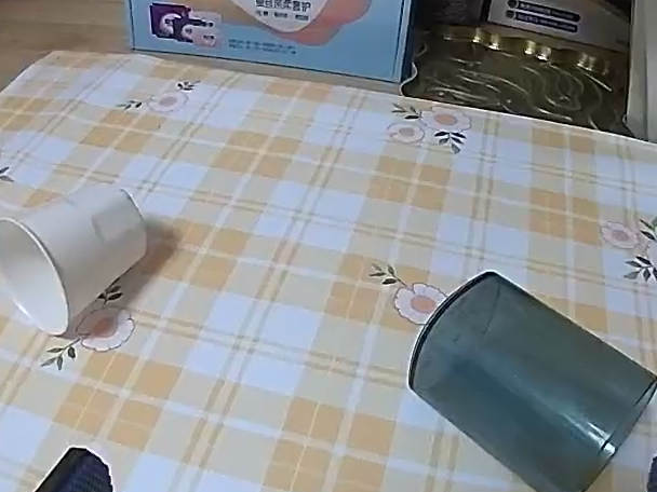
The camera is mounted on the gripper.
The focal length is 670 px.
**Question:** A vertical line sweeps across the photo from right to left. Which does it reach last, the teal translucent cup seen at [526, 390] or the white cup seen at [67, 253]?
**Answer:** the white cup

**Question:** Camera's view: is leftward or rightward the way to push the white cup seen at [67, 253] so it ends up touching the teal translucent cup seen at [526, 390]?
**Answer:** rightward

